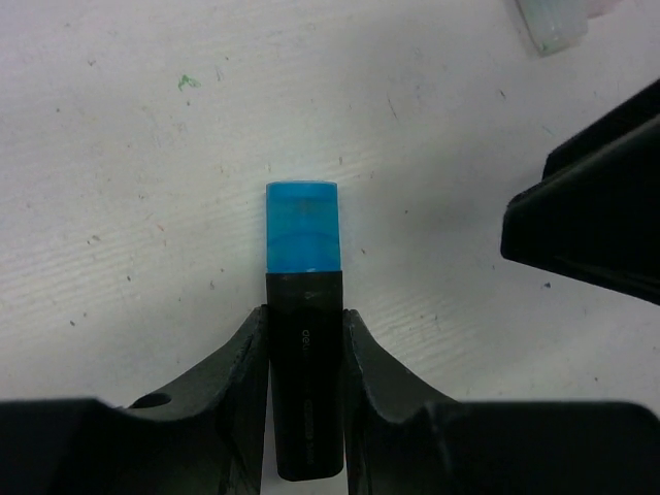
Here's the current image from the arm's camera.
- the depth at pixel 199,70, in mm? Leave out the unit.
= 151
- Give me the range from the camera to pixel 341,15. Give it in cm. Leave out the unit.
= 16.2
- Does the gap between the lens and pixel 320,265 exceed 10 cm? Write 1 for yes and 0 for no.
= 1
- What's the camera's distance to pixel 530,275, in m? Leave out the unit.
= 0.174
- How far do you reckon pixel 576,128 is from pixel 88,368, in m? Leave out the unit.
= 0.223
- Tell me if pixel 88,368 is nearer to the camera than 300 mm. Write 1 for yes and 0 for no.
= 1
